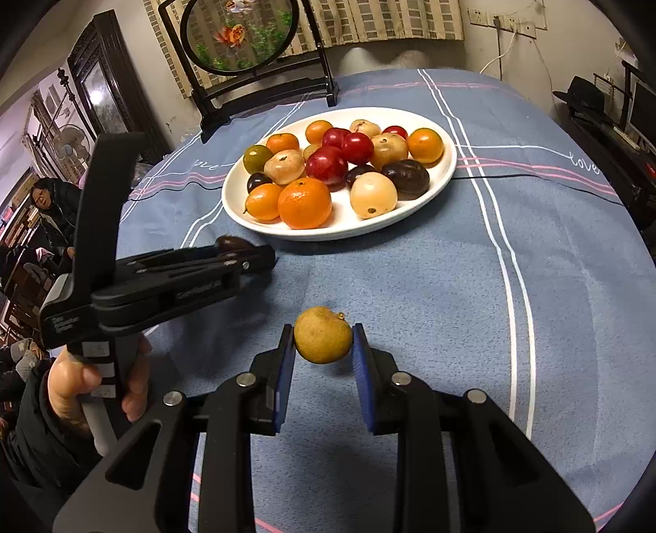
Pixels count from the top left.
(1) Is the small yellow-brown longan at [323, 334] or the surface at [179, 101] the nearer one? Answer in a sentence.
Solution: The small yellow-brown longan at [323, 334] and the surface at [179, 101] differ in depth, and the closer of them is the small yellow-brown longan at [323, 334].
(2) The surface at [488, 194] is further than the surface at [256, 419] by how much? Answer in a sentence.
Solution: From the viewpoint, the surface at [488, 194] is farther than the surface at [256, 419] by approximately 12.7 centimeters.
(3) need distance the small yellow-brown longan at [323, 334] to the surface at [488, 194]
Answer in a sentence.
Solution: From the small yellow-brown longan at [323, 334] to the surface at [488, 194] it is 20.0 centimeters.
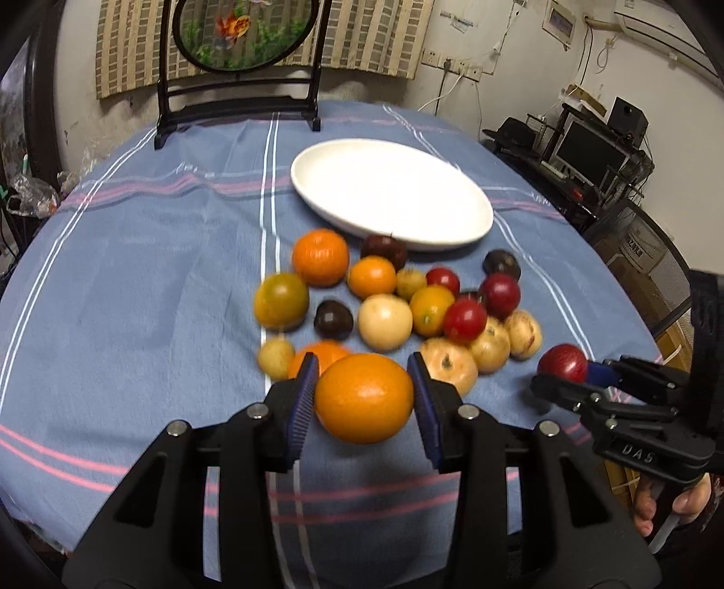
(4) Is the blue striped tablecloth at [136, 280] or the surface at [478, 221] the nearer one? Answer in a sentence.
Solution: The blue striped tablecloth at [136, 280] and the surface at [478, 221] differ in depth, and the closer of them is the blue striped tablecloth at [136, 280].
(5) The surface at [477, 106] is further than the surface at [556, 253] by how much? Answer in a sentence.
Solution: From the viewpoint, the surface at [477, 106] is farther than the surface at [556, 253] by approximately 81.1 centimeters.
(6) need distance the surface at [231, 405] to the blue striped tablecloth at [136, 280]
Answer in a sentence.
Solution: From the surface at [231, 405] to the blue striped tablecloth at [136, 280] it is 15.5 centimeters.
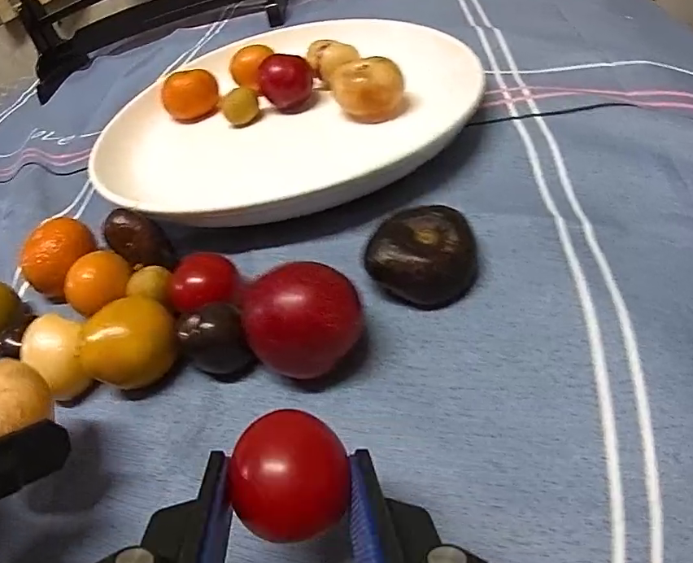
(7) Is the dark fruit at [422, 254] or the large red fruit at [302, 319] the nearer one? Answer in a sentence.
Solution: The dark fruit at [422, 254] and the large red fruit at [302, 319] differ in depth, and the closer of them is the large red fruit.
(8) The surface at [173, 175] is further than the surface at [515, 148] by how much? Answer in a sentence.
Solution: From the viewpoint, the surface at [173, 175] is farther than the surface at [515, 148] by approximately 4.4 centimeters.
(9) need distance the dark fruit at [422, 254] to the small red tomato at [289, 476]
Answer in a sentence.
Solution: From the dark fruit at [422, 254] to the small red tomato at [289, 476] it is 11.1 centimeters.
